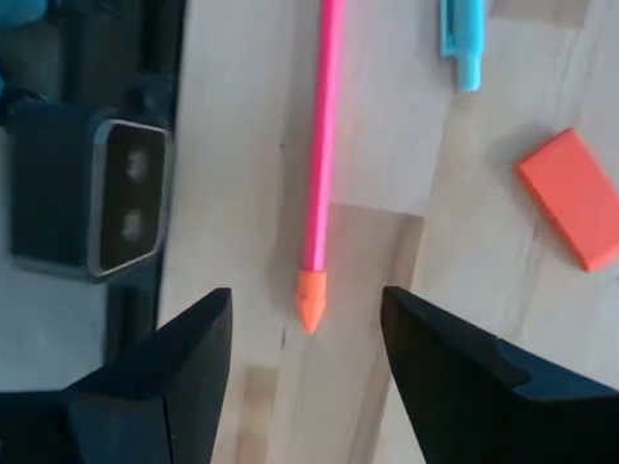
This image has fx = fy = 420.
Operator: Would it be wrong to say the orange-red eraser is in the left half of the picture? Return JSON.
Robot: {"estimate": "yes"}
Operator: Suppose this picture is shown in a mirrored, selfie-style preview. Does the orange-red eraser appear on the left or right side of the salmon-pink pencil at 320,141? Return JSON.
Robot: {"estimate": "left"}
Operator: Which way should the gripper drift, right or left, to bump into the light blue pencil at 461,39? Return JSON.
Robot: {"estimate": "right"}
Operator: The light blue pencil at 461,39 sits toward which compass direction, west or east, if this photo was taken with the camera level and looking north? Return JSON.
Robot: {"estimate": "east"}
